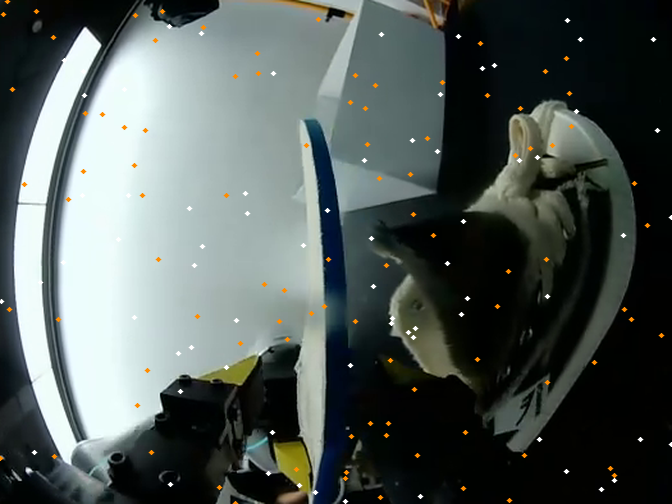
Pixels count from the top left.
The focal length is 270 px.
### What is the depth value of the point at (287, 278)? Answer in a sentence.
The estimated depth of the point at (287, 278) from the camera is 157 cm.

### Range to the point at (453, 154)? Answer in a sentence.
The point at (453, 154) lies at roughly 28 cm from the camera.

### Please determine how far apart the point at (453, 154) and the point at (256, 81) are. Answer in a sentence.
The point at (453, 154) and the point at (256, 81) sit about 152 cm from each other.

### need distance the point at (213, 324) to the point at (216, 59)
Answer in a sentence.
A straight line from the point at (213, 324) to the point at (216, 59) would be 167 cm long.

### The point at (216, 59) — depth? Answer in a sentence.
The camera is separated from the point at (216, 59) by 125 cm.

